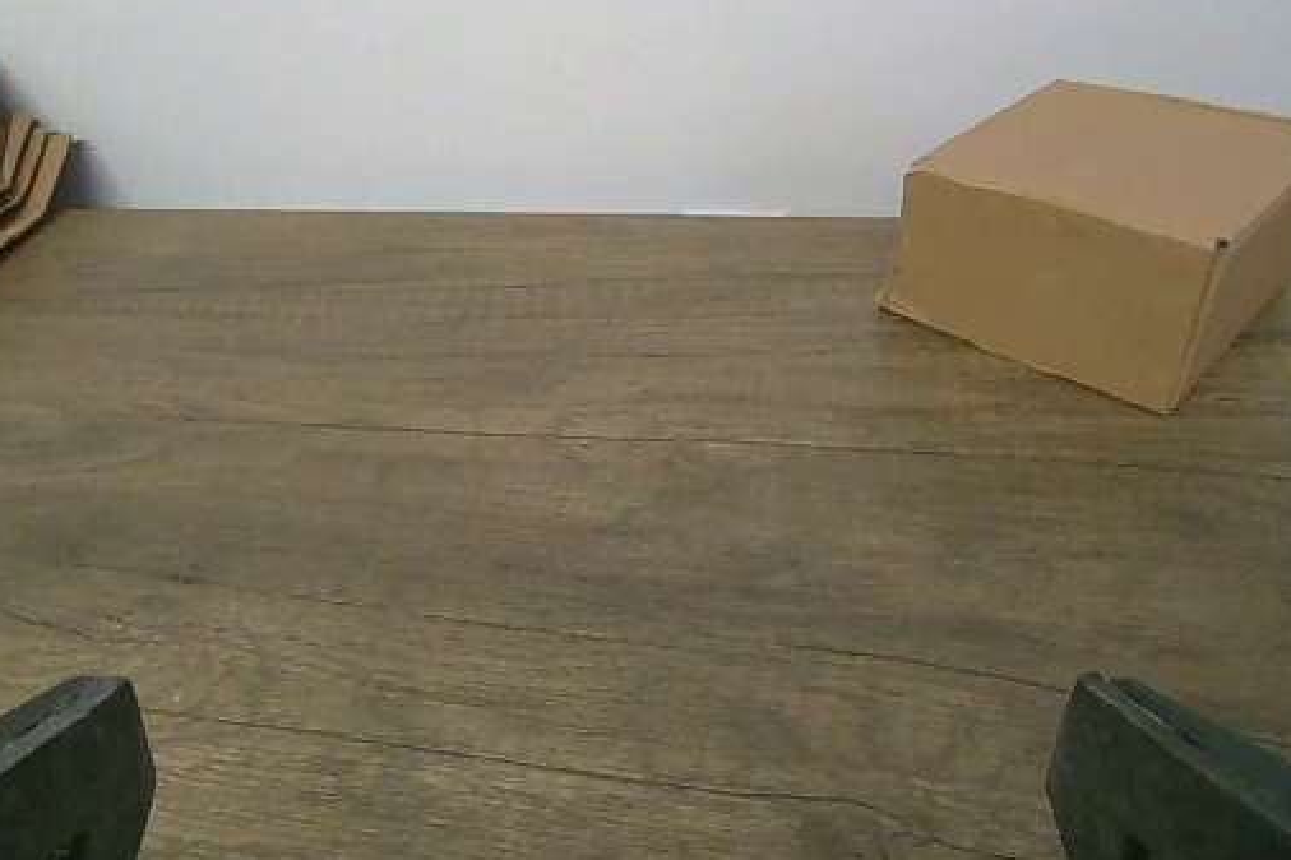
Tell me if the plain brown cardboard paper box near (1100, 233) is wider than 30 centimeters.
nope
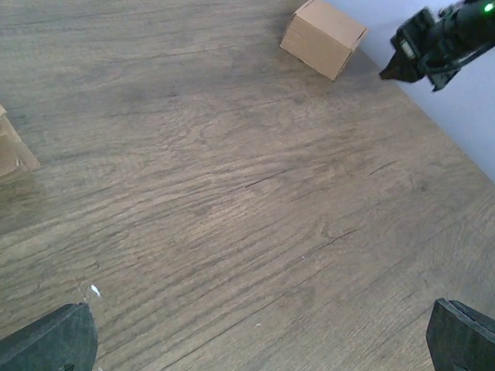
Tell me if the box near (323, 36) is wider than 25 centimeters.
nope
